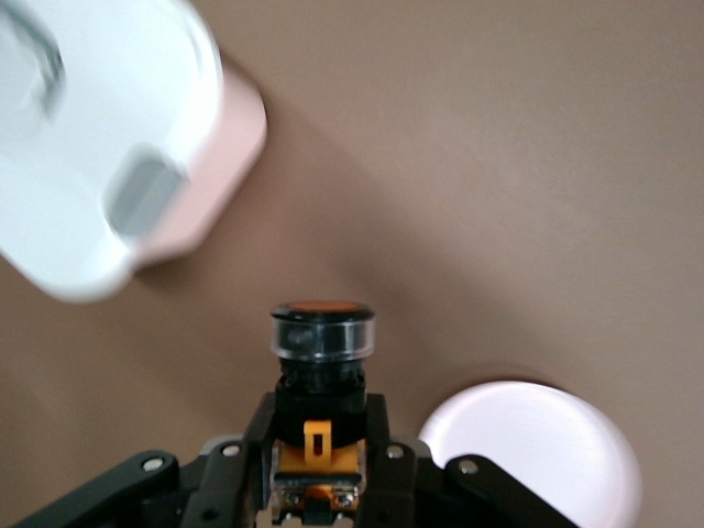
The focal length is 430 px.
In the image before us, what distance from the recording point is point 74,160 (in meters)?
0.302

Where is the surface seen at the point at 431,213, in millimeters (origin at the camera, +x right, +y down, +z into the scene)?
(72, -49, 400)

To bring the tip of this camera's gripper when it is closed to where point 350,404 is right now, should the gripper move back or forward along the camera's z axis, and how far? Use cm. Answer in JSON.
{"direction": "back", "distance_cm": 2.5}

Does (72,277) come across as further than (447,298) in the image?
No

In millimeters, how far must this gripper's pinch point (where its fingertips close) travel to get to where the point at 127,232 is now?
221

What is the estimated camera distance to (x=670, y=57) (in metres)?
0.340

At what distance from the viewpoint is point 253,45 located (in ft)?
1.372

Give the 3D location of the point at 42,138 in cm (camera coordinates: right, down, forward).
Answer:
(-22.7, -9.3, 30.6)

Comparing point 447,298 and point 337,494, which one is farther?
point 447,298

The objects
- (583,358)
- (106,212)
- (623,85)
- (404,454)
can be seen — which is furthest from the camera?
(583,358)

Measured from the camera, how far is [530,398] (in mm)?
396

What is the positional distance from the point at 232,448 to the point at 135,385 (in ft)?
1.492

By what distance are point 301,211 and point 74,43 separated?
220 mm

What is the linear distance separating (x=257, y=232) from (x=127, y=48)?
20.3 centimetres

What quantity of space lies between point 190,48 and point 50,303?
1.349 ft

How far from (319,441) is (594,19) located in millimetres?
396

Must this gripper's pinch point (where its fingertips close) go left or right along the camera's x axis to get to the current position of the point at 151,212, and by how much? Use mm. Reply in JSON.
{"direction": "left", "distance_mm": 132}

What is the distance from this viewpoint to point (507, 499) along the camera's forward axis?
0.318 ft

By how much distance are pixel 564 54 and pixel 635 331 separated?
0.811 ft

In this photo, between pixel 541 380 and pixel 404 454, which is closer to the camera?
pixel 404 454

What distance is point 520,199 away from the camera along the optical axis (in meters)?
0.380

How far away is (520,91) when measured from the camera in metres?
0.369

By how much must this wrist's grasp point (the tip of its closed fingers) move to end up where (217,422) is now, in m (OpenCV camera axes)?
(-0.146, 0.119, 0.320)

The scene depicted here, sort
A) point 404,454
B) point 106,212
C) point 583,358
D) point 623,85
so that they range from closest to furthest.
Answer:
point 404,454
point 106,212
point 623,85
point 583,358

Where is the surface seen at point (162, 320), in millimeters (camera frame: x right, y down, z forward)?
(-220, 62, 484)

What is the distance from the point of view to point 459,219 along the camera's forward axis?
0.395 meters

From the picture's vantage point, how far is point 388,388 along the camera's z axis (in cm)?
43.1
